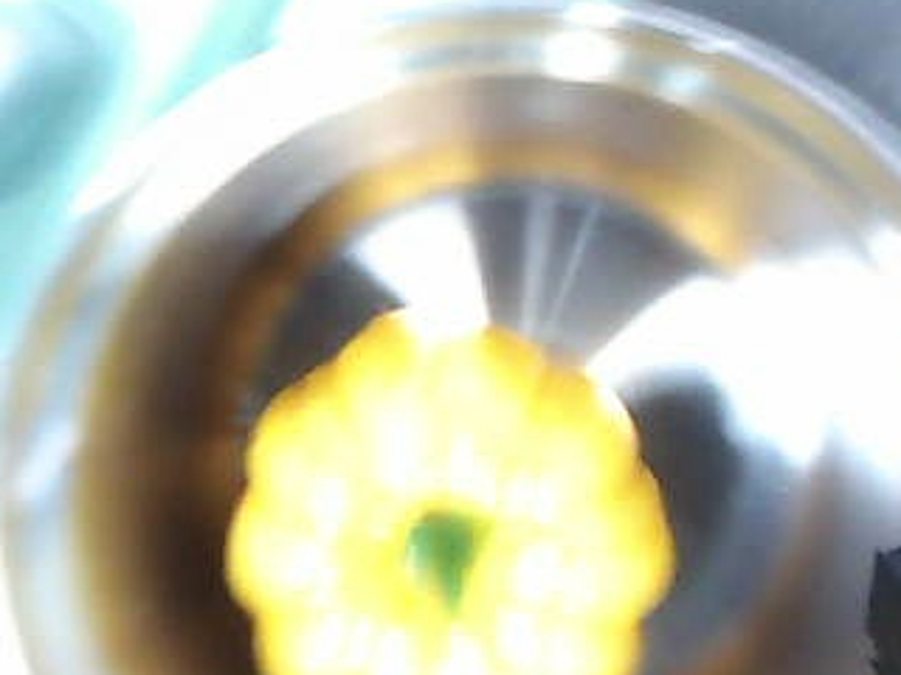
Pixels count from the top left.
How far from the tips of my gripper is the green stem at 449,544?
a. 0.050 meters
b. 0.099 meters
b

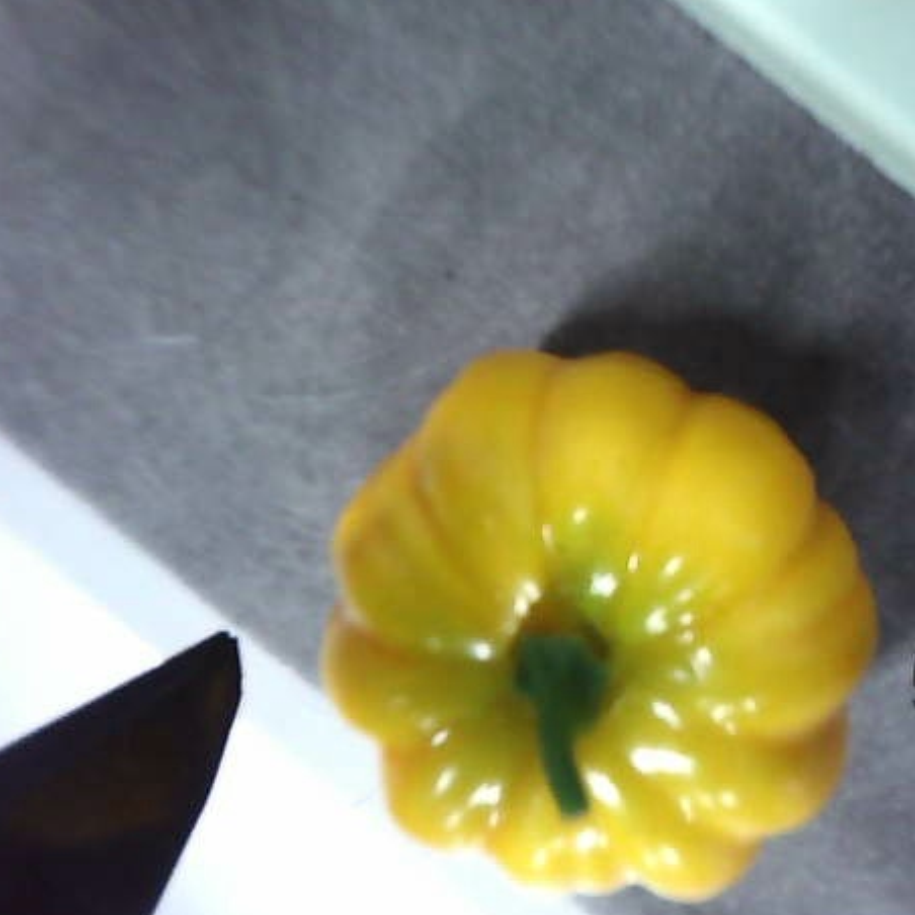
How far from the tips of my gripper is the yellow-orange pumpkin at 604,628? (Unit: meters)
0.007 meters

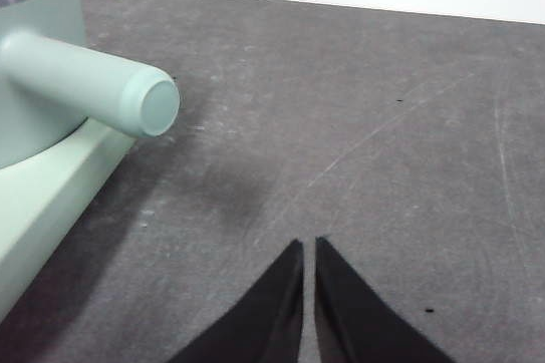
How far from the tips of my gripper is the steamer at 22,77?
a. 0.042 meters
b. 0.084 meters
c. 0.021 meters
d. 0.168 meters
d

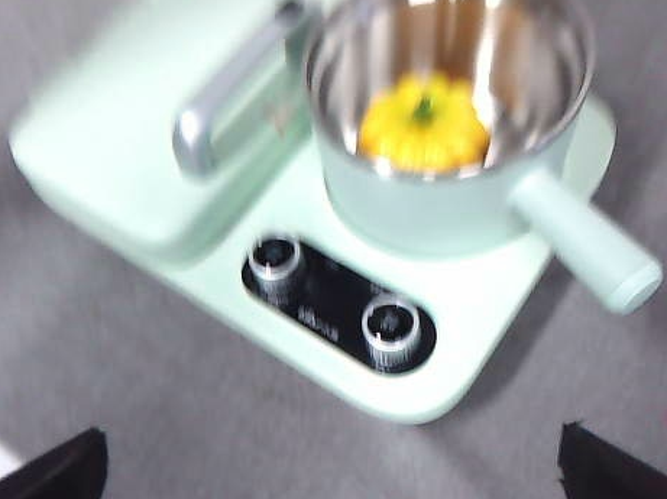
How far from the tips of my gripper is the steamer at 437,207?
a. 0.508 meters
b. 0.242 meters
b

